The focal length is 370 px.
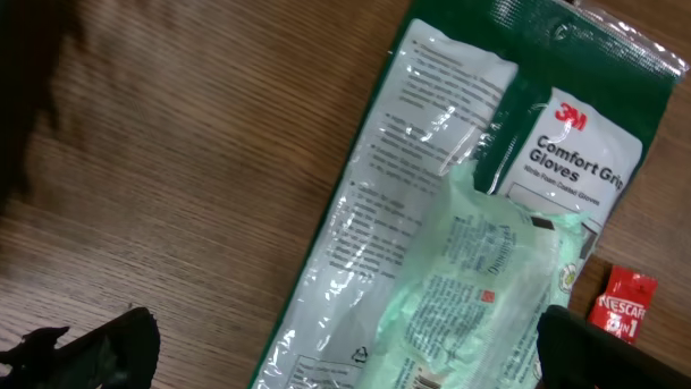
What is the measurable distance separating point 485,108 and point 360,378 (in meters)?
0.133

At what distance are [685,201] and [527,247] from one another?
12.3 cm

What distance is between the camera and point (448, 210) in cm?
13.6

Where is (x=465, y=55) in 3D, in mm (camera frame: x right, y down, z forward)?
(53, -62, 162)

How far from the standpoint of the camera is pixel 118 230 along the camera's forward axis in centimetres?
17.4

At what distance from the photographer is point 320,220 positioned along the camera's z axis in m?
0.178

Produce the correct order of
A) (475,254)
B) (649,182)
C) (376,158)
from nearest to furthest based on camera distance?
1. (475,254)
2. (376,158)
3. (649,182)

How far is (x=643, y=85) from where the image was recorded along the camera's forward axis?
179 millimetres

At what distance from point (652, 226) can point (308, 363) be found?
190 mm

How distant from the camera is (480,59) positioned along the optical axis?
0.533 feet

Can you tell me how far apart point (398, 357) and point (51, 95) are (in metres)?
0.192

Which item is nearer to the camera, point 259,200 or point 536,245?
point 536,245

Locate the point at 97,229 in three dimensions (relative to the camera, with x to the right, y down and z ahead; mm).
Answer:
(-117, 17, 173)

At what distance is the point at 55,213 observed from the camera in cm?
17.2

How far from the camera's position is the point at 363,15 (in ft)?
0.559

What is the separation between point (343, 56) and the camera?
0.172 m

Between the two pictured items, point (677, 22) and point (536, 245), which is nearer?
point (536, 245)

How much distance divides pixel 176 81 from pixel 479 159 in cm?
14.3

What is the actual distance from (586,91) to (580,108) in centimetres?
1.4

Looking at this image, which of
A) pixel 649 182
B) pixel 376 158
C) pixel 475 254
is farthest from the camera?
pixel 649 182

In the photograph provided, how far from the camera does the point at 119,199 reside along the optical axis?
172 millimetres

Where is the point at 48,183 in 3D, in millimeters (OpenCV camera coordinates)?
(-137, -5, 170)

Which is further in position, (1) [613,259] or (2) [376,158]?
(1) [613,259]
